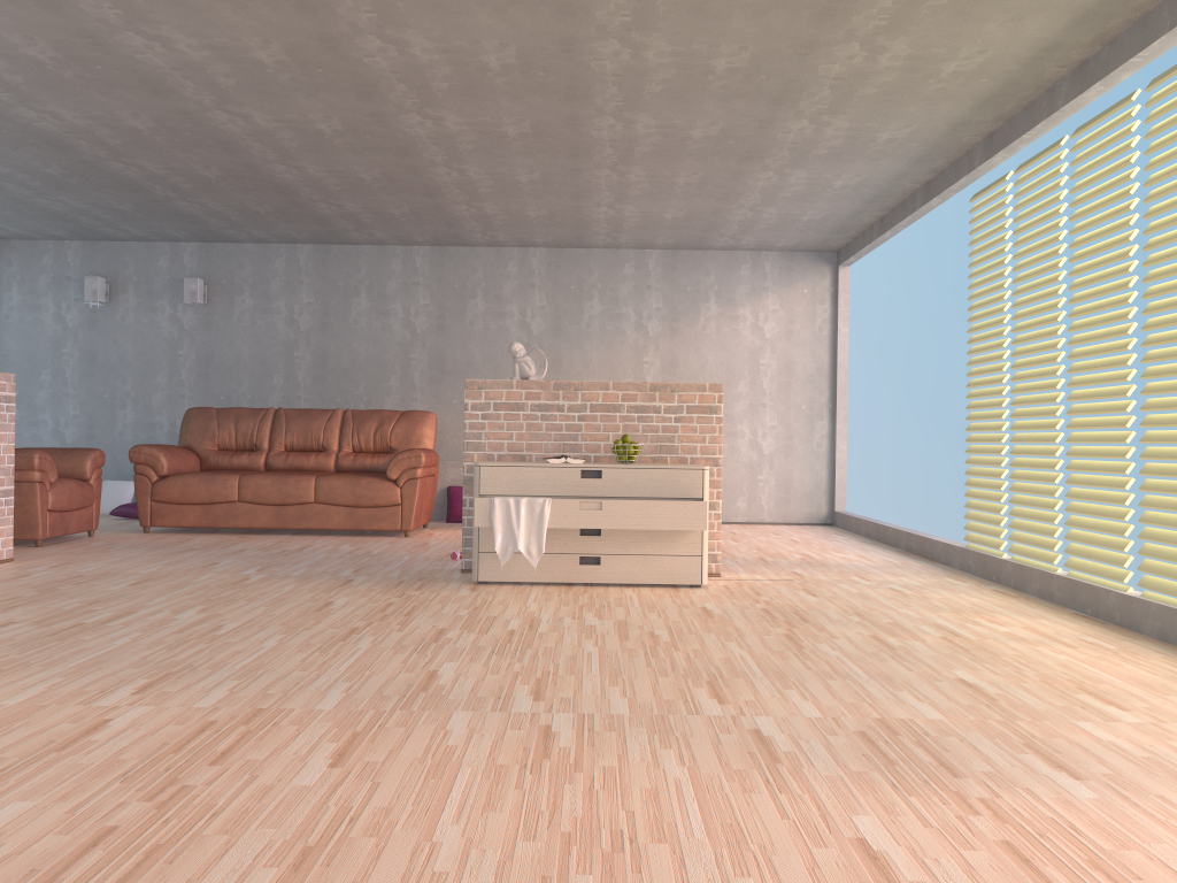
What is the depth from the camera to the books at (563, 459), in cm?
527.7
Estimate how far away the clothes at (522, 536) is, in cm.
490.5
